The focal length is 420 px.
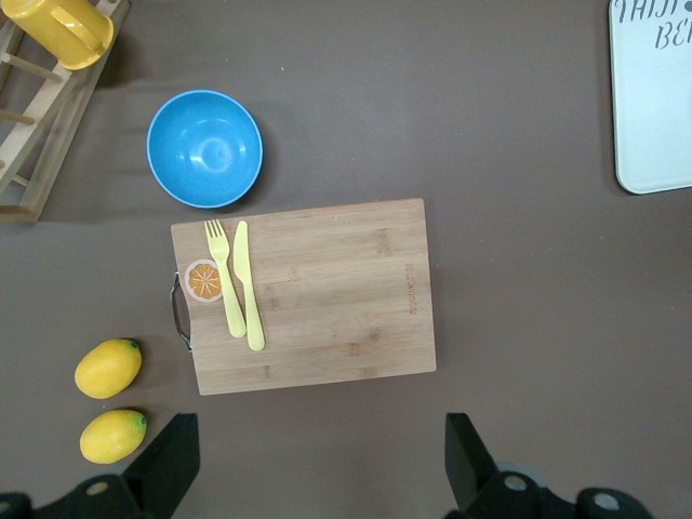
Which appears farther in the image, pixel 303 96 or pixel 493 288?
pixel 493 288

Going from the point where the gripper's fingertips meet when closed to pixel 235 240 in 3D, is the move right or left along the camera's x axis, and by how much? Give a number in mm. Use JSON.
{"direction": "left", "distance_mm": 137}

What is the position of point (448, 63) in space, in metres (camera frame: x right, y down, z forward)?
(0.126, -0.256, 0.532)

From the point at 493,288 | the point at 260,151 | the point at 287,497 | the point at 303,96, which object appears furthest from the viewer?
the point at 287,497

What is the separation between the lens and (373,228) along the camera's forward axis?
54.6 centimetres

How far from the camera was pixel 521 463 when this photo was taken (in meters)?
0.614

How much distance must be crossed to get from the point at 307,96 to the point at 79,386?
0.466m

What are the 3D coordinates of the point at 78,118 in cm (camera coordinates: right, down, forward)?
(-34.2, -18.4, 52.3)

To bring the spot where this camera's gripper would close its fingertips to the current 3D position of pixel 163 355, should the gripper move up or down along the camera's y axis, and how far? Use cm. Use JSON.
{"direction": "down", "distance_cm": 6.4}

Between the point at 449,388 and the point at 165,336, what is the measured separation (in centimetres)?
40.2

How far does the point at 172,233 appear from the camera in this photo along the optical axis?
540mm

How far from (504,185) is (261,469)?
527 millimetres

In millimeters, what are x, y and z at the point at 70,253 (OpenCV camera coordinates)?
(-372, -14, 554)

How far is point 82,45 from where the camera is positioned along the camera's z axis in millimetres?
435

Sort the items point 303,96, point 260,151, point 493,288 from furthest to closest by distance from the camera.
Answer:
point 493,288 > point 303,96 > point 260,151

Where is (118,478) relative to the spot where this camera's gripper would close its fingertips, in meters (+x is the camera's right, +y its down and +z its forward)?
(-0.051, -0.006, -0.055)

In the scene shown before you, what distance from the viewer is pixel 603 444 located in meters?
0.613

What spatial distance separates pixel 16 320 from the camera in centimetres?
56.5

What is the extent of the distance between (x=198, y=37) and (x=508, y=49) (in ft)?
1.289

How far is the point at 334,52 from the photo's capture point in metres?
0.527

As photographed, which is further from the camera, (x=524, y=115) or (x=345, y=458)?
(x=345, y=458)

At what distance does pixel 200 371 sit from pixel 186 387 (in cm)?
4.0

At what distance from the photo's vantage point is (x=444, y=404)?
598mm

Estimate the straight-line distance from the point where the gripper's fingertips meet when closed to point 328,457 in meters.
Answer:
0.493

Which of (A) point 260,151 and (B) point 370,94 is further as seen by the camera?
(B) point 370,94

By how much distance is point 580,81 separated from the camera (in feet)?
1.769

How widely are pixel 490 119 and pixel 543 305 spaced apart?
0.864 feet
